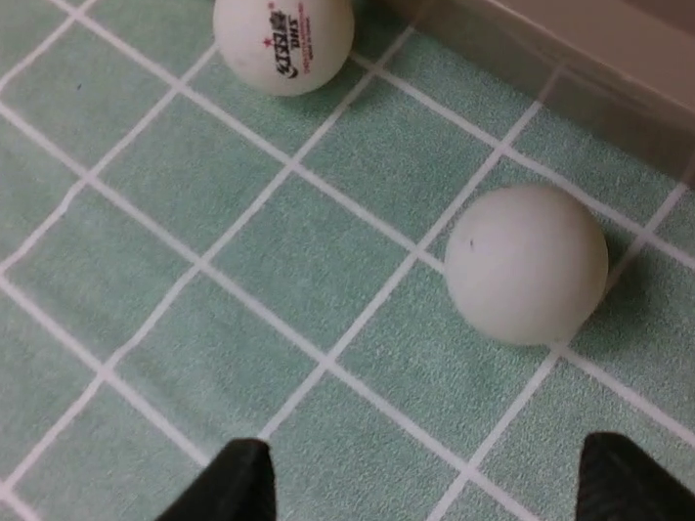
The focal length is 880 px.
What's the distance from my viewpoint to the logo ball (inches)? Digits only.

9.5

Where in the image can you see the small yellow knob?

can't see any small yellow knob

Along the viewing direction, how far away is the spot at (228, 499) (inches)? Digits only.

3.9

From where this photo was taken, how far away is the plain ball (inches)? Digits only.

8.0

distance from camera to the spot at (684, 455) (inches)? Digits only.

8.4

